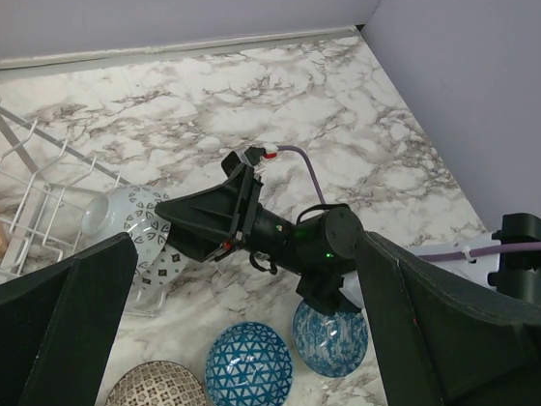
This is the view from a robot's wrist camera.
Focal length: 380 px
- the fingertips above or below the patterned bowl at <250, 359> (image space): above
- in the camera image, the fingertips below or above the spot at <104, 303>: above
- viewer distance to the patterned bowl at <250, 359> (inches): 18.0
